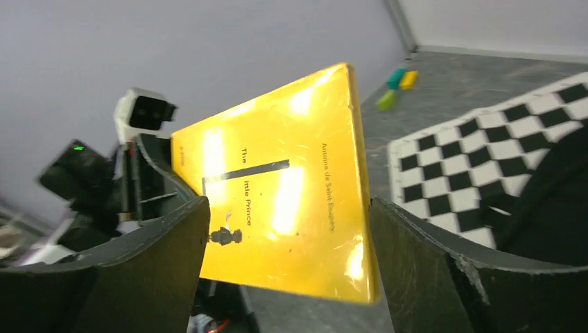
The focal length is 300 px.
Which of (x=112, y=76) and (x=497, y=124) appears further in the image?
(x=112, y=76)

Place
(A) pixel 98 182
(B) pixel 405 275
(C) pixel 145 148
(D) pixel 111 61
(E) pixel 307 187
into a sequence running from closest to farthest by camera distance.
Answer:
1. (B) pixel 405 275
2. (E) pixel 307 187
3. (C) pixel 145 148
4. (A) pixel 98 182
5. (D) pixel 111 61

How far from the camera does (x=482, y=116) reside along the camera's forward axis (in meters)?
0.532

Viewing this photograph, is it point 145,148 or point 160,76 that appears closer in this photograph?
point 145,148

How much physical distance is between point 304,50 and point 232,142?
0.584 m

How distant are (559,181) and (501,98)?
25.8cm

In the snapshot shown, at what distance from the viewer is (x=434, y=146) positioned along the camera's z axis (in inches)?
21.83

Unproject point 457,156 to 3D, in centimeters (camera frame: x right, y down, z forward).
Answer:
(28.3, -1.9, 50.9)

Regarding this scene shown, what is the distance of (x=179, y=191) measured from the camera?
293mm

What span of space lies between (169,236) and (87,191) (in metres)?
0.331

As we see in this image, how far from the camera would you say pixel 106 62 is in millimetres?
616

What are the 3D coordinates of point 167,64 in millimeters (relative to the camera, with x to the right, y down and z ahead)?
(-276, -227, 659)

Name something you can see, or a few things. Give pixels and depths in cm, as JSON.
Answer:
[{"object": "book", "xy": [277, 201], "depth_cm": 21.5}]

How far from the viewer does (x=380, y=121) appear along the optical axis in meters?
0.701

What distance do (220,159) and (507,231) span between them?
340mm

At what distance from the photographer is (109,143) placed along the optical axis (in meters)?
0.680

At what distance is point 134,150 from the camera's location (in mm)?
322

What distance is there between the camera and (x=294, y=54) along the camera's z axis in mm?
753
